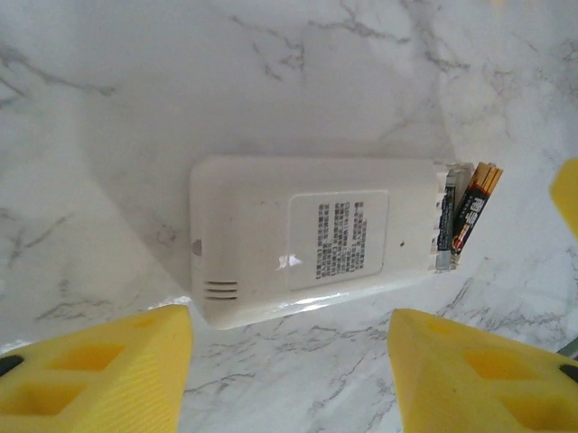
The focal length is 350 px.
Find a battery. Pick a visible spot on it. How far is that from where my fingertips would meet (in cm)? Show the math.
Where the fingertips would meet: at (291, 325), depth ≈ 9.5 cm
Battery: at (486, 175), depth ≈ 15.2 cm
Forward = object depth - fingertip depth = 15.2 - 9.5 = 5.7 cm
Right of the fingertips ≈ 8.5 cm
Down from the fingertips ≈ -4.7 cm
Distance = √(forward² + right² + down²) = √(5.7² + 8.5² + (-4.7)²) = 11.3 cm
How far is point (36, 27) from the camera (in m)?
0.086
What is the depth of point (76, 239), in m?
0.099
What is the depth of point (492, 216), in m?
0.192
